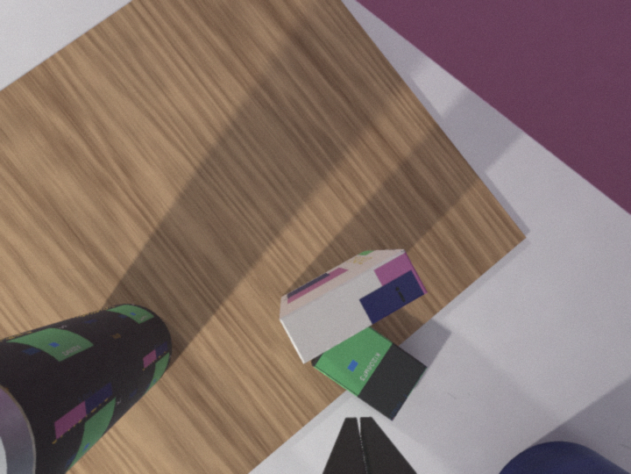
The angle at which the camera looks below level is 85 degrees.
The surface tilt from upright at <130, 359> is 0 degrees.
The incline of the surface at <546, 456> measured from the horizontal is 90 degrees.
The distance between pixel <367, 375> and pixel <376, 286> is 0.093 metres.
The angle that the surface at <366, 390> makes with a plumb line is 90 degrees.
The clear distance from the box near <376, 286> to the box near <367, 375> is 0.005 metres.
